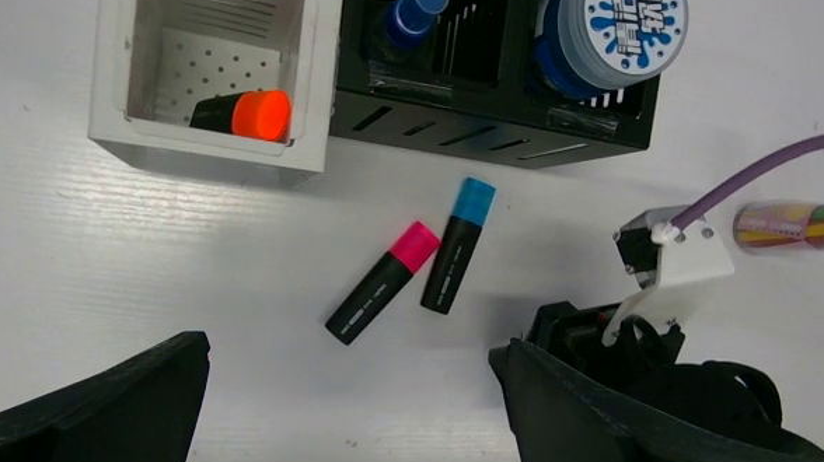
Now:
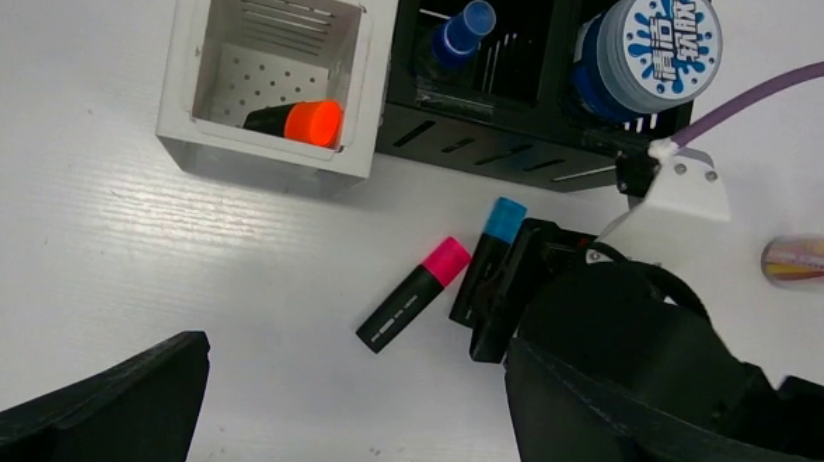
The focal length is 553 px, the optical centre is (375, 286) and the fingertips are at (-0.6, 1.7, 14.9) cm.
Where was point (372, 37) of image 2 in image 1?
[317, 20]
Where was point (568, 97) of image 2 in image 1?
[530, 74]
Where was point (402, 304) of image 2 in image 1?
[371, 294]
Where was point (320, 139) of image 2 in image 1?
[268, 133]
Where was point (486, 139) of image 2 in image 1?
[448, 121]
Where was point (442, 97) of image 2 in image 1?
[396, 81]
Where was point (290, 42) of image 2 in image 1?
[235, 25]
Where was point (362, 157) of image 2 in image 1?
[315, 150]
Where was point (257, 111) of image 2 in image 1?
[205, 100]
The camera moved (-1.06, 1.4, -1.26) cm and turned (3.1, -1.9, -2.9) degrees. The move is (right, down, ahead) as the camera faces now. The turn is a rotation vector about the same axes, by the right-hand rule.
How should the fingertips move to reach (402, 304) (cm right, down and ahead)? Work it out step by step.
In image 1: (371, 294)
Lens distortion: small
With the camera's turn undone = (371, 294) rotated by (-3.1, 1.9, 2.9) degrees = (388, 324)
Disparity in y = 324 - 304 = 20 px
Pixels from centre = 324 - 286 = 38 px
Depth = (focal length × move down - pixels from centre × move ahead) / disparity = (553 × 1.4 - 38 × (-1.26)) / 20 = (774.2 - (-47.88)) / 20 = 822.08 / 20 = 41.1 cm
Right of the camera = (x - centre x) × depth / focal length = (402 - 375) × 41.1 / 553 = 2.0 cm
Down from the camera = (y - centre y) × depth / focal length = (304 - 286) × 41.1 / 553 = 1.3 cm
From the fingertips = (right, down, depth) - fingertips = (2.0, 1.3, 41.1) - (-0.6, 1.7, 14.9) = (2.6, -0.4, 26.2) cm
Is that point where the fingertips would close? no
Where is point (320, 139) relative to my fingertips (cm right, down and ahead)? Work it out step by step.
In image 1: (268, 133)
Lens distortion: small
With the camera's turn undone = (268, 133) rotated by (-3.1, 1.9, 2.9) degrees = (295, 161)
Disparity in x = 295 - 320 = -25 px
Pixels from centre = 295 - 375 = -80 px
Depth = (focal length × move right - pixels from centre × move ahead) / disparity = (553 × (-1.06) - (-80) × (-1.26)) / (-25) = (-586.18 - 100.8) / (-25) = -686.98 / (-25) = 27.5 cm
Right of the camera = (x - centre x) × depth / focal length = (320 - 375) × 27.5 / 553 = -2.7 cm
Down from the camera = (y - centre y) × depth / focal length = (139 - 286) × 27.5 / 553 = -7.3 cm
From the fingertips = (right, down, depth) - fingertips = (-2.7, -7.3, 27.5) - (-0.6, 1.7, 14.9) = (-2.1, -9.0, 12.6) cm
Is that point where the fingertips would close? no
